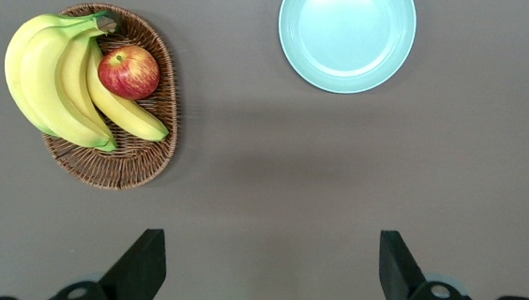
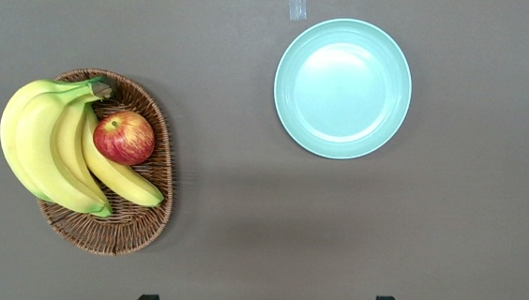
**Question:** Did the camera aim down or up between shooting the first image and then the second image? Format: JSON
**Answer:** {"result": "up"}

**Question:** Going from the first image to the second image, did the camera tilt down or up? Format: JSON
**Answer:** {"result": "up"}

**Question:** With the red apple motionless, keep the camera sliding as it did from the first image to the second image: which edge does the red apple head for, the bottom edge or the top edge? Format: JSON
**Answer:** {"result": "the bottom edge"}

